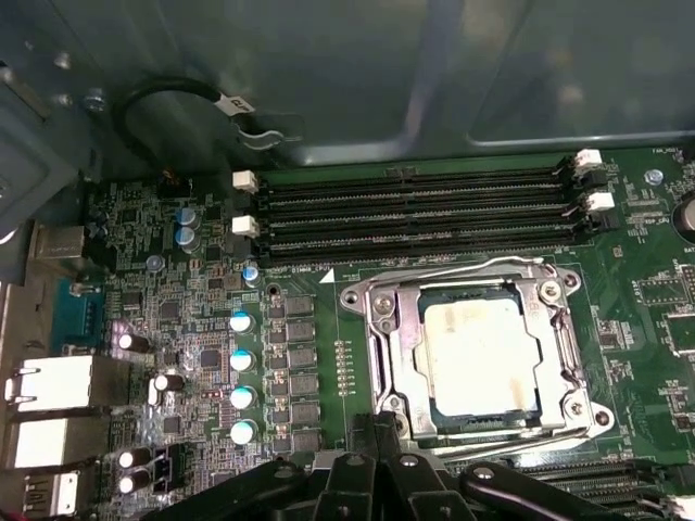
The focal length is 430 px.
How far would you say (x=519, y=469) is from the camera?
16.2 centimetres

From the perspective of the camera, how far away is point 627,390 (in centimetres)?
17.3

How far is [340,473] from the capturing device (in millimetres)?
102

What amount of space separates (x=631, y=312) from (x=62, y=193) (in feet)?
0.802

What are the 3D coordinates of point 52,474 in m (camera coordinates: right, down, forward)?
(-0.101, 0.072, 0.146)

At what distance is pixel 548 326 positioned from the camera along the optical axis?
174 millimetres

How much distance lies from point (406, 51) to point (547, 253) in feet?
0.349

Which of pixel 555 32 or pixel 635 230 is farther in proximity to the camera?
pixel 635 230

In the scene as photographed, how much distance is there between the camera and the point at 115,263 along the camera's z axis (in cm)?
18.4

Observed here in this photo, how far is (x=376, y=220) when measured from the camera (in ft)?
0.623

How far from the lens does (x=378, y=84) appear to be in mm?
156

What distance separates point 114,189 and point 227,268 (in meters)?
0.066

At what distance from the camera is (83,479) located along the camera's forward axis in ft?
0.490

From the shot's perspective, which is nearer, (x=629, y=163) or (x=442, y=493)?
(x=442, y=493)

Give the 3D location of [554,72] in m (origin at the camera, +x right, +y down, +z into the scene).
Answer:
(0.076, -0.071, 0.155)

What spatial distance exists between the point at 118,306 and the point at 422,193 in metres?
0.140

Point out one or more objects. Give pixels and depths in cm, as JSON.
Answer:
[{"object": "green motherboard", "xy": [640, 327], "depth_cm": 18.1}, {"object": "cpu", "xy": [478, 355], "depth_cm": 16.8}]

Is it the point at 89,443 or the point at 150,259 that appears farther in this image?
the point at 150,259
